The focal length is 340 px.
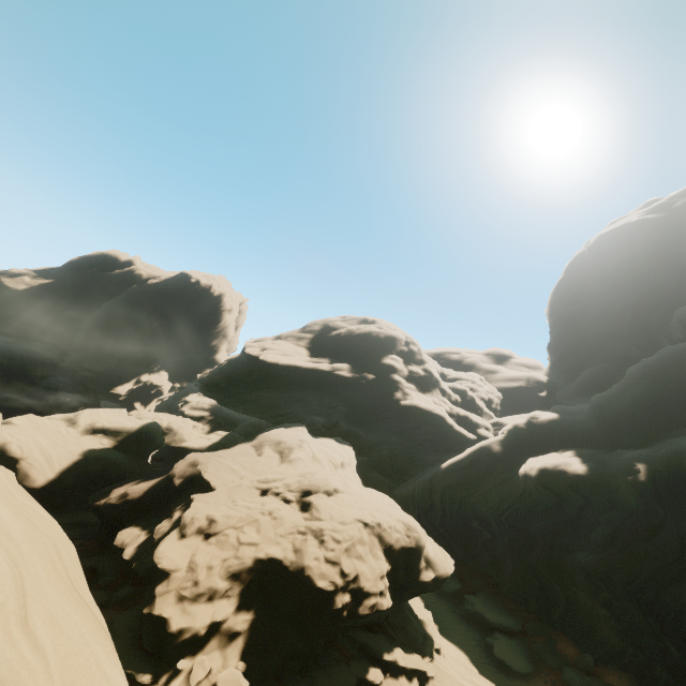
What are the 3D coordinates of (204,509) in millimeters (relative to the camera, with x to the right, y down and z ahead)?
(-6987, 8390, 17266)

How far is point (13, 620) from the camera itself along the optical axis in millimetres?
3852

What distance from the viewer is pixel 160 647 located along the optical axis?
483 inches

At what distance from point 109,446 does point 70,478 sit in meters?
6.37

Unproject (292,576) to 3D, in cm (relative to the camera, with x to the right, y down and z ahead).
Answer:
(-226, 1037, 1525)

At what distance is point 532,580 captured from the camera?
26234 millimetres

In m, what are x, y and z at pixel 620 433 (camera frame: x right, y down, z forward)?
(23.00, 7.52, 28.47)

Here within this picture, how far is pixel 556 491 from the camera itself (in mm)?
26906

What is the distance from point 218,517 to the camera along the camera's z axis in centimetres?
1692

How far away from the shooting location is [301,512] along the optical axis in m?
18.7

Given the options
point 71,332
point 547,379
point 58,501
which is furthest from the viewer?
point 547,379

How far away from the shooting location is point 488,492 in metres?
31.8

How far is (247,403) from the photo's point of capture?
39.0 m

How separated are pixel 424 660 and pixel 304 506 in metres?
10.1

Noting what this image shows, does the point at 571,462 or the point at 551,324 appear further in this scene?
the point at 551,324

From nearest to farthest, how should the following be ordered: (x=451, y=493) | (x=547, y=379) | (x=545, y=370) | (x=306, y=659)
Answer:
(x=306, y=659)
(x=451, y=493)
(x=547, y=379)
(x=545, y=370)

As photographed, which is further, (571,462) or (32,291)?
(32,291)

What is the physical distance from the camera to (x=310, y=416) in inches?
1690

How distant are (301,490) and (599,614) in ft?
67.2

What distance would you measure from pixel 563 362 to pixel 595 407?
3359 centimetres

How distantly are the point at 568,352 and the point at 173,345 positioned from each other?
71755mm

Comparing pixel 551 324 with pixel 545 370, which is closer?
pixel 551 324

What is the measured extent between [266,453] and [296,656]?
41.3 feet
